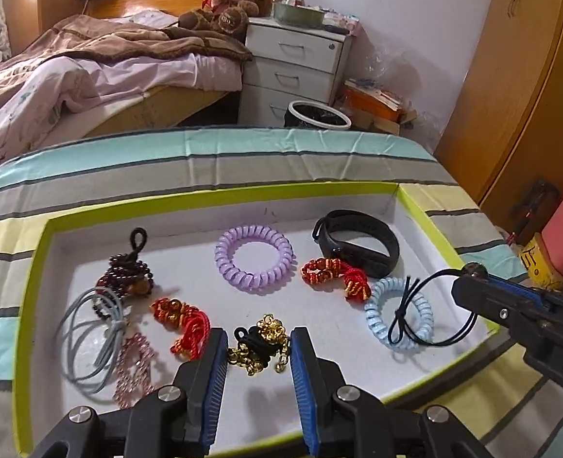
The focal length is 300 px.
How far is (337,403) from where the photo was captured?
72mm

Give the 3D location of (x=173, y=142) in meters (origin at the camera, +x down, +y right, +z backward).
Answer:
(-0.092, -0.111, -0.289)

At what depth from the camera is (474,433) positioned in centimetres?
13.0

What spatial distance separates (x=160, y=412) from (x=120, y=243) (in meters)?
0.151

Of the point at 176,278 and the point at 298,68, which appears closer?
the point at 176,278

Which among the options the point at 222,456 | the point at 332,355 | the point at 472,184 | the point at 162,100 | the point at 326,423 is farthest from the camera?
the point at 472,184

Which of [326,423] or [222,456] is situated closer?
[326,423]

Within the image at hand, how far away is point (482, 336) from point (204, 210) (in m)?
0.212

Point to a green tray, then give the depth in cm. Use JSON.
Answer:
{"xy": [36, 259], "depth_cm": 13.1}

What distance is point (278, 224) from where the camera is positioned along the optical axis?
0.225 m

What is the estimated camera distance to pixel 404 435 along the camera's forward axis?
61 millimetres

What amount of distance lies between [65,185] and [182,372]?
0.770ft

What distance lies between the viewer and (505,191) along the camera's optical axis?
75.6 cm

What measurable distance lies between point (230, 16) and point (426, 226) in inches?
46.27

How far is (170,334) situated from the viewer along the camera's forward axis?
0.148 metres

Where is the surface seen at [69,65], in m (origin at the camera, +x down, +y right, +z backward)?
(-0.393, -0.469, -0.480)

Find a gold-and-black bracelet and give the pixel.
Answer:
[258, 347]

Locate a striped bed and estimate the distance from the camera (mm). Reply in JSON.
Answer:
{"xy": [186, 161], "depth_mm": 270}

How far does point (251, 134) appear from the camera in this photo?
0.324m

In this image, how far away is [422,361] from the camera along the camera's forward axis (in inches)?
6.43
